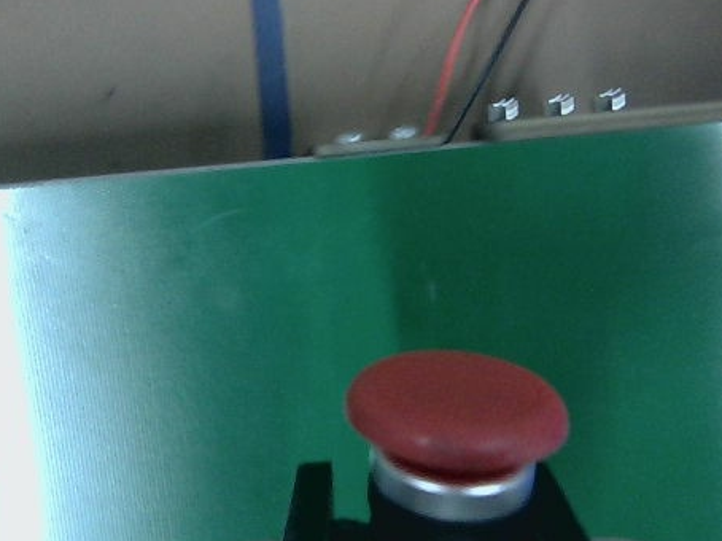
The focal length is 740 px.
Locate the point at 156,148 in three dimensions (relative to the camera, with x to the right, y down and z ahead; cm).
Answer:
(-7.1, -4.2, 25.7)

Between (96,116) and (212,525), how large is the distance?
0.141 metres

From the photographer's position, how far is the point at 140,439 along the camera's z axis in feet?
0.671

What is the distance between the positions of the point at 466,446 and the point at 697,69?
19.2 cm

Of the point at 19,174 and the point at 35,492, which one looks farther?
the point at 19,174

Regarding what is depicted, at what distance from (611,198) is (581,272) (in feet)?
0.071

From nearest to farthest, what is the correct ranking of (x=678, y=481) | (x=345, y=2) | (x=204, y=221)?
(x=204, y=221) → (x=678, y=481) → (x=345, y=2)

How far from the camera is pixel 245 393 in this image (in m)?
0.203

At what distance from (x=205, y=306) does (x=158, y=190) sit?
0.033 m

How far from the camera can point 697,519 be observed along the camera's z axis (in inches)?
8.53

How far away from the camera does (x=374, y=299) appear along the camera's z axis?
19.9cm

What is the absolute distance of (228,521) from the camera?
0.210 metres

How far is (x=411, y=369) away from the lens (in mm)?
150

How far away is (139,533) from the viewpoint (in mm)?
210

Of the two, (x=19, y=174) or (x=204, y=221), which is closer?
(x=204, y=221)

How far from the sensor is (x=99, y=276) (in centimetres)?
19.4

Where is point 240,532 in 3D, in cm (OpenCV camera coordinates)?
(-3.4, 7.3, 21.1)

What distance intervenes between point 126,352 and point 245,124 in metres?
0.095

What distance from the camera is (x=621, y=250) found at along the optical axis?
19.9cm

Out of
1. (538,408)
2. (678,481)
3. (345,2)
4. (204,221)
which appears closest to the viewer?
(538,408)

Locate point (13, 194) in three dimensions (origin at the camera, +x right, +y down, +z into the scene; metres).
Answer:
(-0.088, -0.019, 0.188)

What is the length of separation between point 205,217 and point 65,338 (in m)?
0.050

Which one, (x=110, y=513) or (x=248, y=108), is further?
(x=248, y=108)
